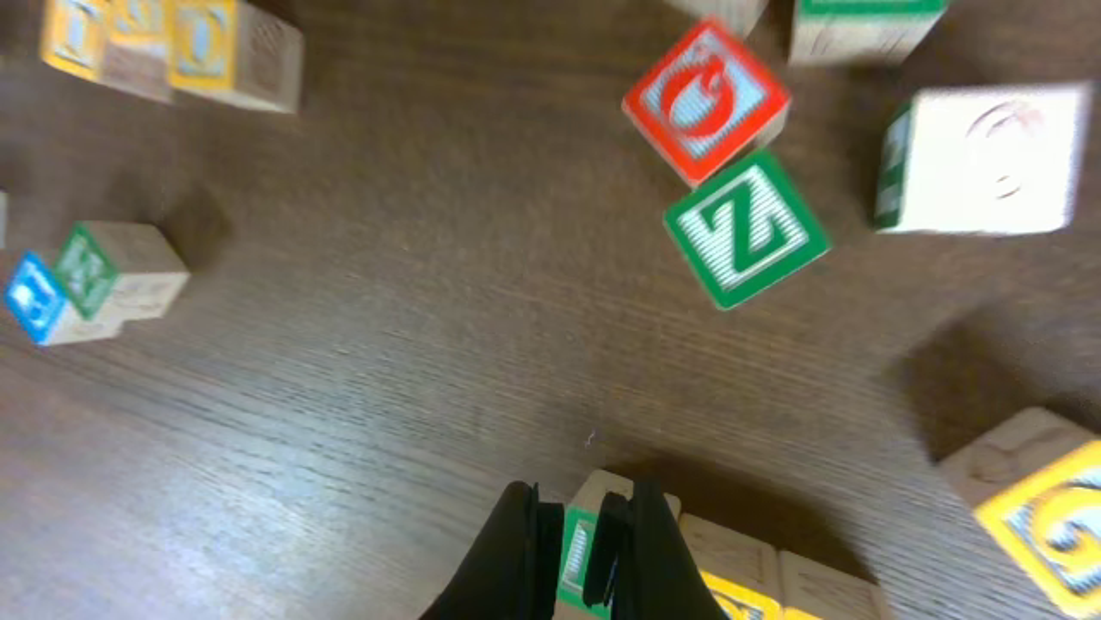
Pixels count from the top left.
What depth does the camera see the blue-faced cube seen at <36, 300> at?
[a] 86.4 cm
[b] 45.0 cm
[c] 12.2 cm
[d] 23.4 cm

[d] 23.4 cm

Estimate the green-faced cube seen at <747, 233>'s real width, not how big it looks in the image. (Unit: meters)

0.030 m

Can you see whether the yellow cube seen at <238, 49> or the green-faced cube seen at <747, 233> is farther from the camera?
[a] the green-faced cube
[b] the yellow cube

[b] the yellow cube

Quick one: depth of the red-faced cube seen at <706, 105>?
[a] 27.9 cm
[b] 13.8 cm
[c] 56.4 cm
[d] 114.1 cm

[b] 13.8 cm

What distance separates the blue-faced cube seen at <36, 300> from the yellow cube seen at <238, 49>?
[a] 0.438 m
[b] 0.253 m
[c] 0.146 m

[c] 0.146 m

